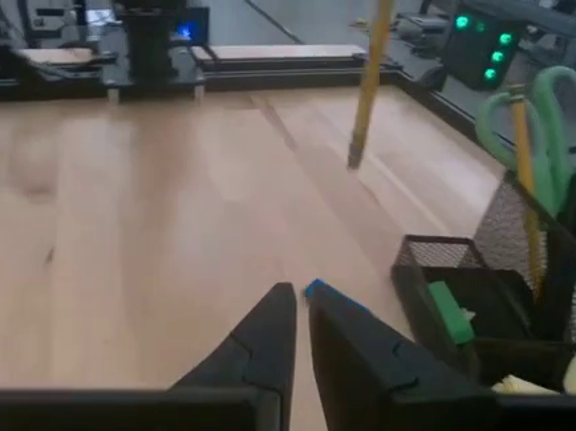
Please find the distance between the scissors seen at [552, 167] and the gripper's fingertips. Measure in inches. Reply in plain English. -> Around 9.7in to the scissors seen at [552, 167].
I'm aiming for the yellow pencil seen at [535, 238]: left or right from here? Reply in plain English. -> Hmm, right.
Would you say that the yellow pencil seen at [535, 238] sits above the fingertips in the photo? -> Yes.
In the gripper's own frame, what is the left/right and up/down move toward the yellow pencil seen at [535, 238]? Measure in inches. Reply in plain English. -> Move the gripper 6.2in to the right and 1.4in down.
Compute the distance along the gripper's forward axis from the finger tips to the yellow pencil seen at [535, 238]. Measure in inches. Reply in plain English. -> The yellow pencil seen at [535, 238]: 5.9in.
